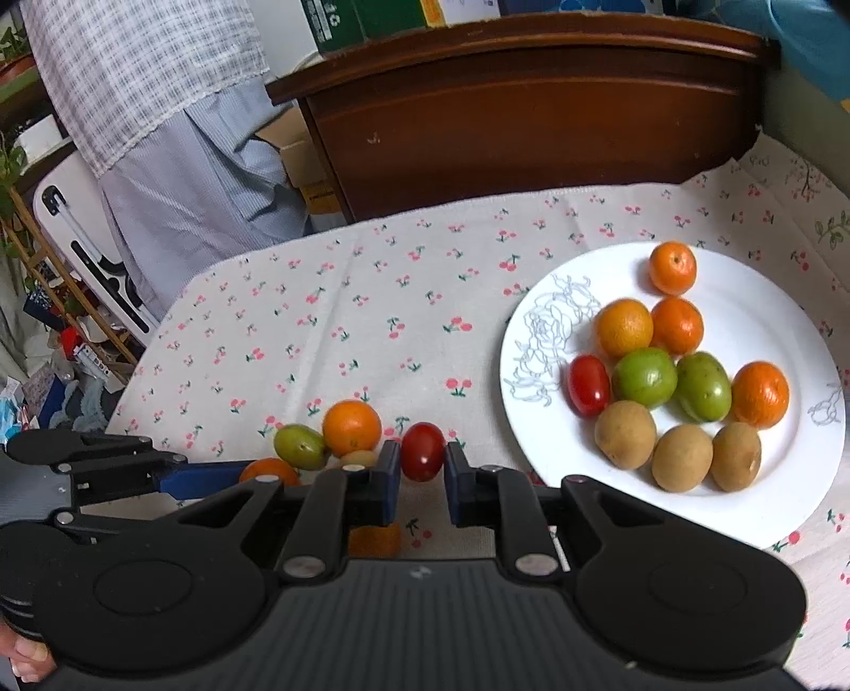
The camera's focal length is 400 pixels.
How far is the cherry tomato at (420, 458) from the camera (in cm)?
14.9
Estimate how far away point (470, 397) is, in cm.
21.1
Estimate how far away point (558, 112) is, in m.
0.290
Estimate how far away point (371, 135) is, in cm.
35.5
